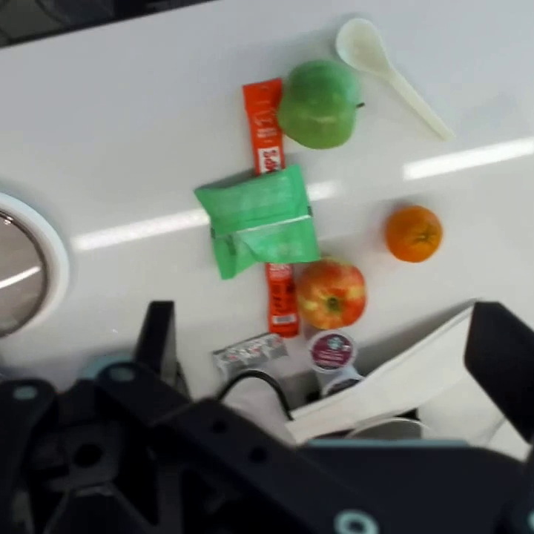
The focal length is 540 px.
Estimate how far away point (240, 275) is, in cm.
54.5
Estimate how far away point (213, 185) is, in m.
0.508
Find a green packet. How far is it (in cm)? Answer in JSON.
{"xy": [257, 208], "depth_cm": 49.1}
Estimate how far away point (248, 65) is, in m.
0.471
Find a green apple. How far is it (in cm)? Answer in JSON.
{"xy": [320, 87], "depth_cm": 43.1}
